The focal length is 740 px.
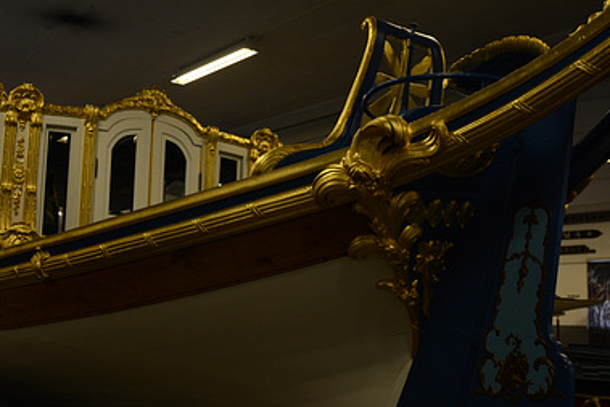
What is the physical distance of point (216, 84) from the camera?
766 cm

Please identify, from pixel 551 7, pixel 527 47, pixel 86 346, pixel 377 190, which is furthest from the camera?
pixel 551 7

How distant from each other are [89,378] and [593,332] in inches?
473

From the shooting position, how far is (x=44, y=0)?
5.70 metres

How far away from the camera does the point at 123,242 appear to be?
2.86 meters

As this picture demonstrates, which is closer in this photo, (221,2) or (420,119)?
(420,119)

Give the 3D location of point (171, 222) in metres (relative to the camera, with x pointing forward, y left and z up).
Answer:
(2.73, 0.49, -0.07)

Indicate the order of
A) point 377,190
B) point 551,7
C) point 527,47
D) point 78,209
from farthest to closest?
point 551,7, point 78,209, point 527,47, point 377,190

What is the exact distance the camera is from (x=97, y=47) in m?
6.67

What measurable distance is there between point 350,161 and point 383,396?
33.1 inches

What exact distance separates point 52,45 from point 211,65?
4.71ft

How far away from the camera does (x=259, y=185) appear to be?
2515 millimetres

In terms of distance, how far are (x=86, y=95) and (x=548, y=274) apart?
260 inches

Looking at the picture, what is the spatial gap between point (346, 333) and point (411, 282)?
302mm

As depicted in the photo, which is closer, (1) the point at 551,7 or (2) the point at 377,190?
(2) the point at 377,190

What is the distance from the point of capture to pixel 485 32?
6090 mm

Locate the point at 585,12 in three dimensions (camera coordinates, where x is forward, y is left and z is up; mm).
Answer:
(5667, -2139, 1462)

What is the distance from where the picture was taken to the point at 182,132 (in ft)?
14.8

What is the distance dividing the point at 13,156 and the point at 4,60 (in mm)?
3420

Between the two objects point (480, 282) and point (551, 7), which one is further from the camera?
point (551, 7)

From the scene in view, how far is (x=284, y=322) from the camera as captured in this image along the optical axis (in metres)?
2.60

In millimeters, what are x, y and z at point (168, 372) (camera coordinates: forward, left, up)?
(2977, 551, -680)

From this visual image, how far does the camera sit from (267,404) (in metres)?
2.79
